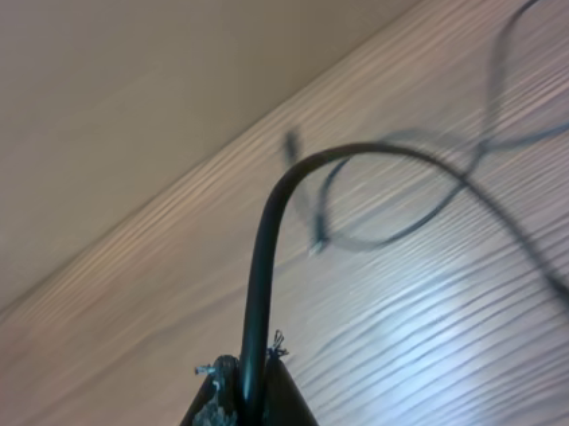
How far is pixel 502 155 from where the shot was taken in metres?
0.392

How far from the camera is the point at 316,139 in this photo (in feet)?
1.547

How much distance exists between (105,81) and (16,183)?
152 mm

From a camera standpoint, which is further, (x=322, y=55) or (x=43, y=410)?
(x=43, y=410)

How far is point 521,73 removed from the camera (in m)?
0.405

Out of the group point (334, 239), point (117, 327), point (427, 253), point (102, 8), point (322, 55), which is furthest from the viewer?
point (117, 327)

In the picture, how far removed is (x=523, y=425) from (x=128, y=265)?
43.6 cm

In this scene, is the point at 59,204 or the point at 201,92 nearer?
the point at 201,92

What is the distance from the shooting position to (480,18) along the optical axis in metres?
0.433

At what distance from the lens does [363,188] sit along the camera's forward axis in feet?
1.429

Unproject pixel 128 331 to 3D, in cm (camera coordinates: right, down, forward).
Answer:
(-18.6, 14.1, 50.8)

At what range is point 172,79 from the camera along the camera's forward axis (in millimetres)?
409

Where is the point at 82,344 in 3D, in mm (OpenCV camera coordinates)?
(-254, 166, 531)

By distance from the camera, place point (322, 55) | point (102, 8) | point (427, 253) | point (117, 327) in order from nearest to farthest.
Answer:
1. point (102, 8)
2. point (427, 253)
3. point (322, 55)
4. point (117, 327)

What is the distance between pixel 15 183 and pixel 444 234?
16.51 inches

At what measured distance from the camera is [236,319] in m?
0.456

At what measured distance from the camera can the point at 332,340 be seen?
409 mm

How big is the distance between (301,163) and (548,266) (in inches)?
9.45

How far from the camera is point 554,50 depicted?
15.67 inches

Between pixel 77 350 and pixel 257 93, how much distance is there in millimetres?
386

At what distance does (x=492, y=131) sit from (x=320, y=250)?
0.625ft

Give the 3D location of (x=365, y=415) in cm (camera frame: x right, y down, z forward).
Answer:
(7.0, 17.7, 38.1)

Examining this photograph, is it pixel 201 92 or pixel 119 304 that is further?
pixel 119 304
